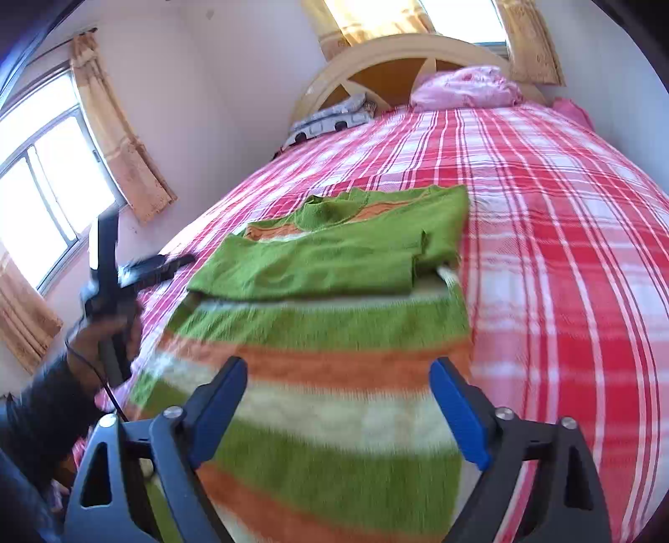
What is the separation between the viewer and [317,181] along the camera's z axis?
1.981 feet

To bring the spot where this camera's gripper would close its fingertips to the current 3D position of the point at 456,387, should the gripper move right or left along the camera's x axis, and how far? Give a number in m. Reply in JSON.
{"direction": "right", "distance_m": 0.044}

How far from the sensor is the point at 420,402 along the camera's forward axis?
0.141 metres

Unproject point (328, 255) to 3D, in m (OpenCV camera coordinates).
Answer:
(-0.010, -0.036, 0.290)

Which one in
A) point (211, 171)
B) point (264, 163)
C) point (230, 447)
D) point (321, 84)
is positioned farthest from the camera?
point (264, 163)

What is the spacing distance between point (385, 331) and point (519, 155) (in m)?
0.454

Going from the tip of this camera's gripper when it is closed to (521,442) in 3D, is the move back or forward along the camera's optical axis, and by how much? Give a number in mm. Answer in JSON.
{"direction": "back", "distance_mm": 79}

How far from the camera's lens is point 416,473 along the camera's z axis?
0.109 m

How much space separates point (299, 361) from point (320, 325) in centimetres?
4.0

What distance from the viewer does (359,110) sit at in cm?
128.4

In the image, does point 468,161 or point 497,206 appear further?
point 468,161

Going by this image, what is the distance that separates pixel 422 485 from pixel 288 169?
3.313ft

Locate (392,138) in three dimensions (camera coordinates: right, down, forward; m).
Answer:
(0.174, -0.471, 0.700)

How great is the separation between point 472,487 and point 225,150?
2.396 metres

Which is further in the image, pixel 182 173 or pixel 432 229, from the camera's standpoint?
pixel 182 173

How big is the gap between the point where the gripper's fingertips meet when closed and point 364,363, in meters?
0.057

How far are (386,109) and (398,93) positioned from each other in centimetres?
14.5

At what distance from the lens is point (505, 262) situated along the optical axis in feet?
0.678

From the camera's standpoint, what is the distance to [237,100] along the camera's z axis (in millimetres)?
1693

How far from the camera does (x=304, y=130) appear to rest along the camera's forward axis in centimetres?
140.3

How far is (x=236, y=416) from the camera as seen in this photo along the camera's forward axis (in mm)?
178

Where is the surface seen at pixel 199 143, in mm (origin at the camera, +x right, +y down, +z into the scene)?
(-1103, -1155, 1611)

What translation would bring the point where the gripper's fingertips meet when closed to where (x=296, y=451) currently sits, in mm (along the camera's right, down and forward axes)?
(-28, 72, 15)

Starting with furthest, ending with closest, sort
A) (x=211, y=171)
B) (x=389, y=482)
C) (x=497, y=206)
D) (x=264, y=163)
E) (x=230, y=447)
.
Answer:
1. (x=264, y=163)
2. (x=211, y=171)
3. (x=497, y=206)
4. (x=230, y=447)
5. (x=389, y=482)

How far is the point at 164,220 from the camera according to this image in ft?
4.858

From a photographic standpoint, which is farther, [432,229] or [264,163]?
[264,163]

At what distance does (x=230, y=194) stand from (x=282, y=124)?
1178 millimetres
